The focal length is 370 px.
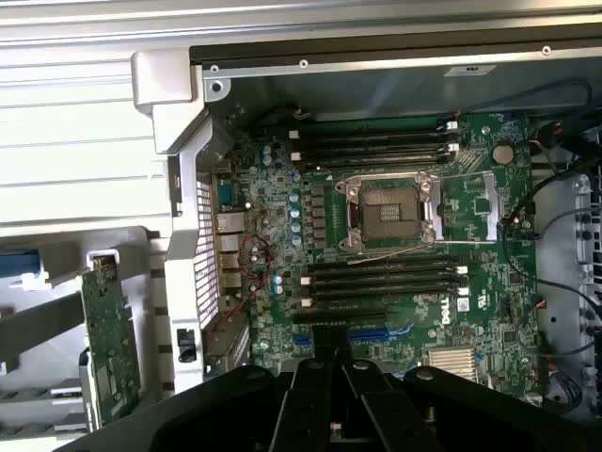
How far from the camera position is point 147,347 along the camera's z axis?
1.229 ft

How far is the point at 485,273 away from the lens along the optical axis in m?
0.366

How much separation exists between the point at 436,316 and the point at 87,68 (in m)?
0.428

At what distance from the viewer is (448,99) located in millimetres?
317

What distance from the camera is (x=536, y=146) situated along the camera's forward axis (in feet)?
1.129

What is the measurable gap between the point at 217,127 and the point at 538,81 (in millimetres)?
246

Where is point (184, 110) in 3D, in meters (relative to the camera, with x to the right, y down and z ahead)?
(-0.065, -0.068, 0.208)

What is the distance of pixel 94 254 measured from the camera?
33.1 cm

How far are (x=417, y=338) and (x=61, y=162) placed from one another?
0.398 meters

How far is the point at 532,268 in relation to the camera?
366 millimetres

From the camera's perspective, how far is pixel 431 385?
0.324 ft

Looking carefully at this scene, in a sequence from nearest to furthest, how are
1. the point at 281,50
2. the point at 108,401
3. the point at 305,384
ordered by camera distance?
the point at 305,384 → the point at 281,50 → the point at 108,401

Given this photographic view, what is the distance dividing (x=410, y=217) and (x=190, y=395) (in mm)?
304

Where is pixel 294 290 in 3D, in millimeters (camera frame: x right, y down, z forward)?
(-6, 59, 364)

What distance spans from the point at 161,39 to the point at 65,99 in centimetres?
11.4

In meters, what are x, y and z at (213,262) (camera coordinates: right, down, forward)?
(-0.073, 0.027, 0.314)

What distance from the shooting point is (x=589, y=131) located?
14.36 inches

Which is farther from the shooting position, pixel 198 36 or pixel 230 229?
pixel 198 36

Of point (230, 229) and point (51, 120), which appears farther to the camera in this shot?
point (51, 120)

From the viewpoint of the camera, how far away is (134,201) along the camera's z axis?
0.371 m

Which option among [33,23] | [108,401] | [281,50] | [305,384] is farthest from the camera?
[33,23]

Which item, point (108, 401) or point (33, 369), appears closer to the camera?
point (108, 401)

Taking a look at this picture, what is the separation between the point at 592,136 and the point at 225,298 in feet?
1.281
